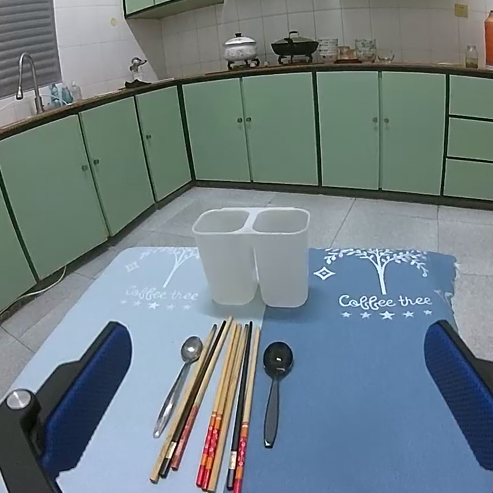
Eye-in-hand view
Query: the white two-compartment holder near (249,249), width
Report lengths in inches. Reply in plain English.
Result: The width across the white two-compartment holder near (249,249) works out to 5.6in.
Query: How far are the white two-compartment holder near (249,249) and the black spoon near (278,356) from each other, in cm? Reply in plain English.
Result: The white two-compartment holder near (249,249) and the black spoon near (278,356) are 14.3cm apart.
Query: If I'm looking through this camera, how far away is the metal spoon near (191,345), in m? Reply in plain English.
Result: The distance from the camera to the metal spoon near (191,345) is 0.426m.
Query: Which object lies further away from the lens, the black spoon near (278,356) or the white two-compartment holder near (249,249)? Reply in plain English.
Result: Ranking the black spoon near (278,356) and the white two-compartment holder near (249,249) by depth, the farther comes out as the white two-compartment holder.
